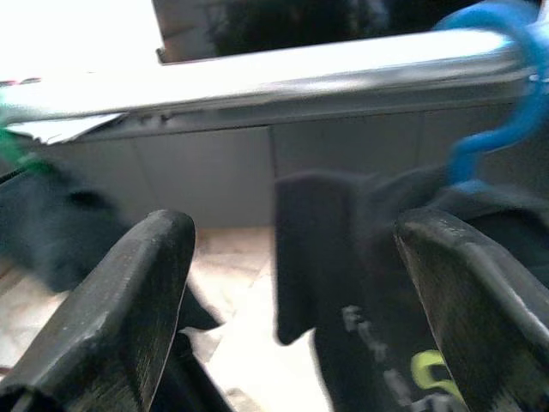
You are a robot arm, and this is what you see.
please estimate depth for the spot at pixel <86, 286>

Roughly 6.2 cm from the viewpoint.

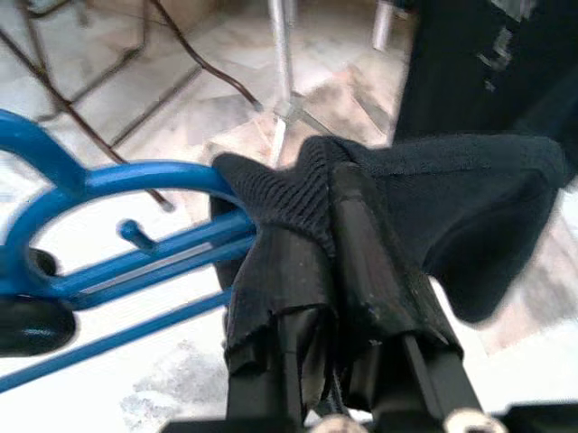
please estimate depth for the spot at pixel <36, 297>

Roughly 13.1 cm from the viewpoint.

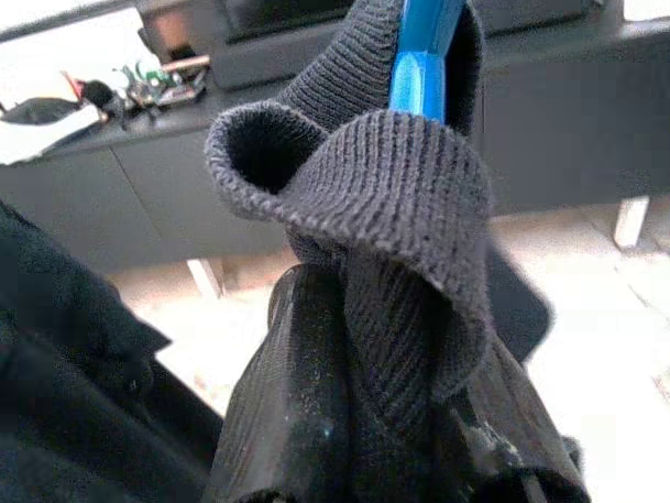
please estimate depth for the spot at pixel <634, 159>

Roughly 88.3 cm from the viewpoint.

